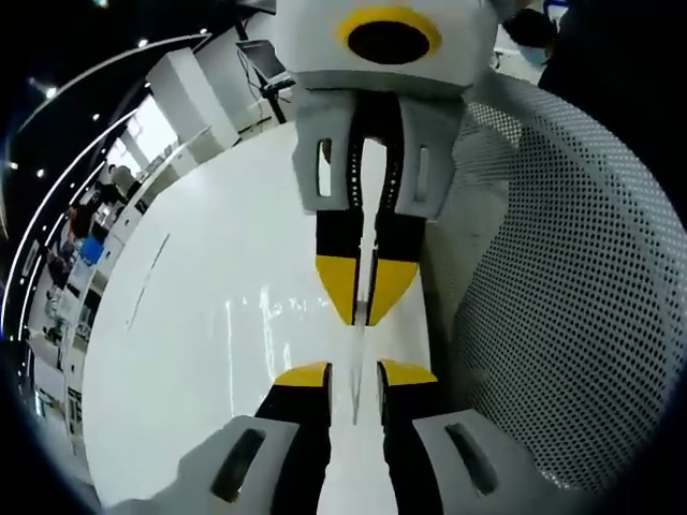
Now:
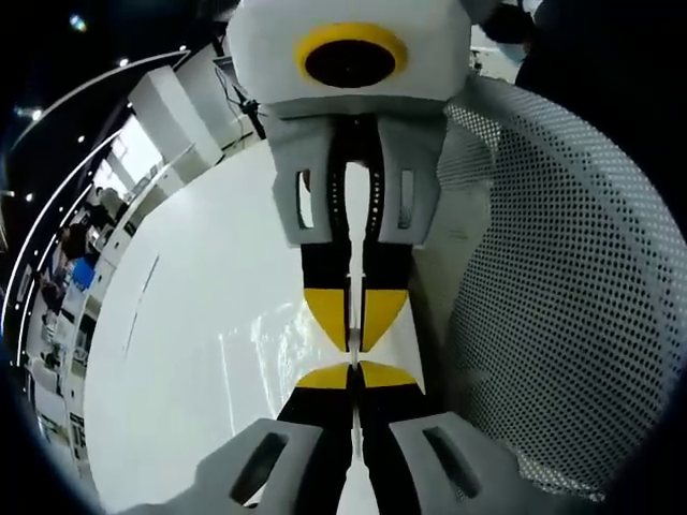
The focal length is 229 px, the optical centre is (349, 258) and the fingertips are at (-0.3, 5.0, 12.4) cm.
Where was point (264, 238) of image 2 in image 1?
[277, 217]
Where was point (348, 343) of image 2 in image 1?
[354, 316]
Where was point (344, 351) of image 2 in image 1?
[349, 324]
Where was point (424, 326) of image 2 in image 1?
[434, 321]
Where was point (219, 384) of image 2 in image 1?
[221, 358]
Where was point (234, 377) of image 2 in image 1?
[237, 351]
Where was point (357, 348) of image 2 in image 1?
[364, 321]
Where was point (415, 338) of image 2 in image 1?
[425, 332]
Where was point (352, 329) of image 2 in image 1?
[360, 302]
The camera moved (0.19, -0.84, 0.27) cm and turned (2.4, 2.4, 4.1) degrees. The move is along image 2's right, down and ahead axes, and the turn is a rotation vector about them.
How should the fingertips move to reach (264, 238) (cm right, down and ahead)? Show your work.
Match in image 1: (277, 217)
Lens distortion: small
Without the rotation = (277, 217) rotated by (-2.4, -2.4, -4.1) degrees = (264, 232)
Disparity in y = 232 - 238 = -6 px, too small to triangulate
Depth by eye ~ 32.1 cm
Right of the camera ~ -12.6 cm
Down from the camera ~ -2.9 cm
Offset = (right, down, depth) - fingertips = (-12.6, -2.9, 32.1) - (-0.3, 5.0, 12.4) = (-12.3, -7.9, 19.7) cm
Between the fingers? no
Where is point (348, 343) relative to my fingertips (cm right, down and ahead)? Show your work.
Match in image 1: (354, 316)
Lens distortion: too large to triangulate
Depth by eye ~ 13.3 cm
Right of the camera ~ -0.1 cm
Down from the camera ~ 5.2 cm
Offset = (right, down, depth) - fingertips = (-0.1, 5.2, 13.3) - (-0.3, 5.0, 12.4) = (0.2, 0.2, 0.9) cm
Between the fingers? maybe
